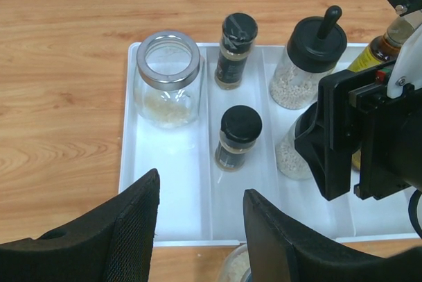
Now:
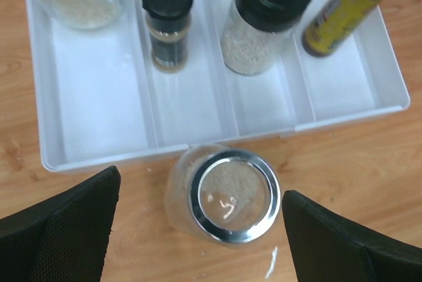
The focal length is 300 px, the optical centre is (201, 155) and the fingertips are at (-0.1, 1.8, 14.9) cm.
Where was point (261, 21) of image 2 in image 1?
[314, 157]
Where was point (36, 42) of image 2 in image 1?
[127, 130]
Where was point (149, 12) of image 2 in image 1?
[225, 133]
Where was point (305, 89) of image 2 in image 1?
[348, 205]
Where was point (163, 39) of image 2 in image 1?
[229, 151]
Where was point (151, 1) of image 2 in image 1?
[228, 126]
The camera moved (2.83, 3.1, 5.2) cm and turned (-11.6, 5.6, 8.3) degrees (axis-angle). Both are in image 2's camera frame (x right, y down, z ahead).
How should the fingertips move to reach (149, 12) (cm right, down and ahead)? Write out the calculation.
Same point in image 1: (225, 133)
Lens distortion: small
Without the rotation = (225, 133) rotated by (11.6, -5.6, -8.3) degrees = (188, 69)
Disparity in y = 69 - 12 = 57 px
Pixels from centre = 69 - 155 = -86 px
Depth = (focal length × move down - pixels from centre × move ahead) / disparity = (300 × 3.1 - (-86) × 5.2) / 57 = (930 - (-447.2)) / 57 = 1377.2 / 57 = 24.2 cm
Right of the camera = (x - centre x) × depth / focal length = (149 - 201) × 24.2 / 300 = -4.2 cm
Down from the camera = (y - centre y) × depth / focal length = (12 - 155) × 24.2 / 300 = -11.5 cm
Offset = (right, down, depth) - fingertips = (-4.2, -11.5, 24.2) - (-0.1, 1.8, 14.9) = (-4.1, -13.3, 9.3) cm
Between the fingers? no
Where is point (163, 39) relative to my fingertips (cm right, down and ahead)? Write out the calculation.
Same point in image 1: (229, 151)
Lens distortion: small
Without the rotation = (229, 151) rotated by (11.6, -5.6, -8.3) degrees = (195, 88)
Disparity in y = 88 - 39 = 49 px
Pixels from centre = 88 - 155 = -67 px
Depth = (focal length × move down - pixels from centre × move ahead) / disparity = (300 × 3.1 - (-67) × 5.2) / 49 = (930 - (-348.4)) / 49 = 1278.4 / 49 = 26.1 cm
Right of the camera = (x - centre x) × depth / focal length = (163 - 201) × 26.1 / 300 = -3.3 cm
Down from the camera = (y - centre y) × depth / focal length = (39 - 155) × 26.1 / 300 = -10.1 cm
Offset = (right, down, depth) - fingertips = (-3.3, -10.1, 26.1) - (-0.1, 1.8, 14.9) = (-3.2, -11.9, 11.2) cm
Between the fingers? no
